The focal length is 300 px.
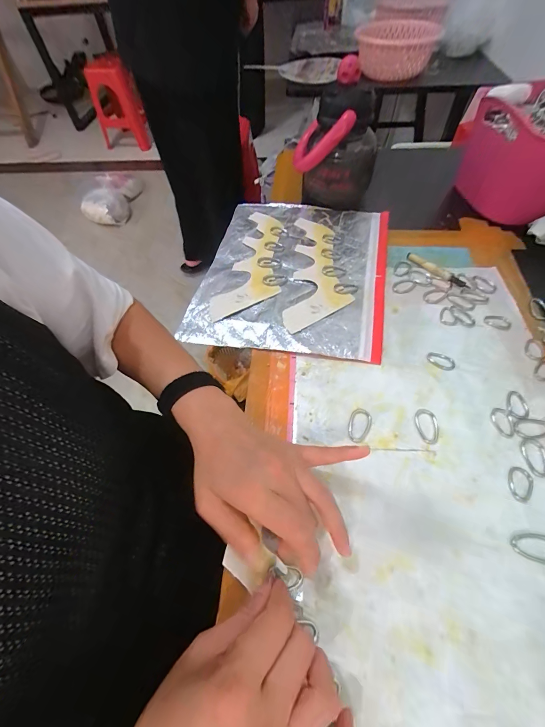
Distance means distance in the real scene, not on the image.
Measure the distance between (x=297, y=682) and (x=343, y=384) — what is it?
0.227 metres

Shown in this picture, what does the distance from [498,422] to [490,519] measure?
0.095m

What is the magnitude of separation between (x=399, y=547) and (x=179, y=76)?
138.6 cm

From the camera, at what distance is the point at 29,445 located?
185 mm

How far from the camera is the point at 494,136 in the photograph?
43.0cm

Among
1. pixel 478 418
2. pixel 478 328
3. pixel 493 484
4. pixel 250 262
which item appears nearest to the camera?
pixel 493 484

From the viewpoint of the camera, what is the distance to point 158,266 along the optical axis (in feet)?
6.338

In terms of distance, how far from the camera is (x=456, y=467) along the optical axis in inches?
10.80

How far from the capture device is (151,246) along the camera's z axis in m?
1.982

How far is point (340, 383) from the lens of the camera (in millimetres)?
325

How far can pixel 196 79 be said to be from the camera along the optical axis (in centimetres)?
99.5

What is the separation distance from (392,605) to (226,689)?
0.132m

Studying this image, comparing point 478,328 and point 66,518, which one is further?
point 478,328

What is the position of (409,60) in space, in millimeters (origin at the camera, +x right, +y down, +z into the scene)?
(359, -792, 797)

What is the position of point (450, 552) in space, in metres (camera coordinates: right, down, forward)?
(0.141, 0.149, 0.241)

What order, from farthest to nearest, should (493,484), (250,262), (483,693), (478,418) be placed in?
(250,262) → (478,418) → (493,484) → (483,693)

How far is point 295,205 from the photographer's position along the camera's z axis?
516 mm

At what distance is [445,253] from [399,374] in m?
0.234

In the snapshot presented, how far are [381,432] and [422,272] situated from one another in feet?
0.813

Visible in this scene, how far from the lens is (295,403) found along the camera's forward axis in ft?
1.045

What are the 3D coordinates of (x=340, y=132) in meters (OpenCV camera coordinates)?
(0.095, -0.324, 0.427)

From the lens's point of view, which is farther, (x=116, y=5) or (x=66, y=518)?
(x=116, y=5)

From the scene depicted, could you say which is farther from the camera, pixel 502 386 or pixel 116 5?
pixel 116 5
